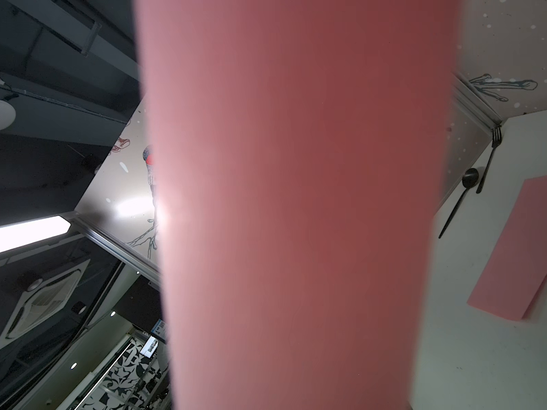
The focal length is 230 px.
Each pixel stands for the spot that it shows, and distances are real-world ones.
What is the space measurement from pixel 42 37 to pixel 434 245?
3306 mm

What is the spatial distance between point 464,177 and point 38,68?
3385mm

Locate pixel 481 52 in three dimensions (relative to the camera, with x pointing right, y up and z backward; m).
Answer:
(0.553, 0.378, -0.588)

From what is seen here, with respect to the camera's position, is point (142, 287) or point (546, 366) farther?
point (142, 287)

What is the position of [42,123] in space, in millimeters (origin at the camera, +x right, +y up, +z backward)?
(-2015, 662, -2076)

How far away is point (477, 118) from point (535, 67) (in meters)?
0.191

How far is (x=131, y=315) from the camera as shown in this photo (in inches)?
33.46

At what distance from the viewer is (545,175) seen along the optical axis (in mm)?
461

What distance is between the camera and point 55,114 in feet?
7.026

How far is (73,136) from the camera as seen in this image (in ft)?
8.019

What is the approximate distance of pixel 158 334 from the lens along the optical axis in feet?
2.852

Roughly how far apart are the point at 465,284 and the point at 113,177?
1.001 meters

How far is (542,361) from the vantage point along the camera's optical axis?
0.322 metres

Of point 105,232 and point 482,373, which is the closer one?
point 482,373

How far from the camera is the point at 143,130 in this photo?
0.745m

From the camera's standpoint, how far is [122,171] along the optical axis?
2.497ft

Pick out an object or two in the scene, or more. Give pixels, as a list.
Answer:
- paper (288, 212)

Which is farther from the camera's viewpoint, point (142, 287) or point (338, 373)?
point (142, 287)
